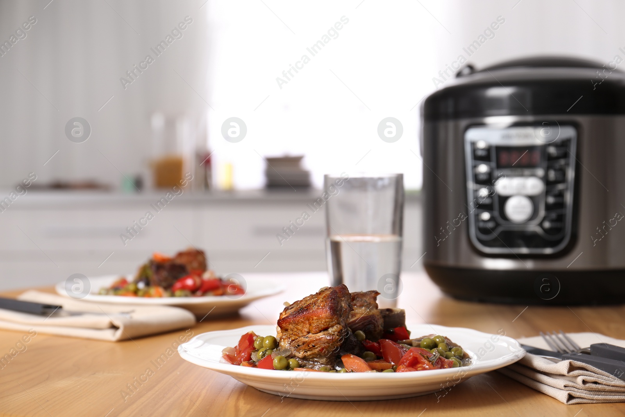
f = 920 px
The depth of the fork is 0.770 m.
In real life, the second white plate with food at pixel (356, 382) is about 0.231 m long.
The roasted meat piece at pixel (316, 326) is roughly 0.061 m across.
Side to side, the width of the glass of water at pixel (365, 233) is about 0.078 m.
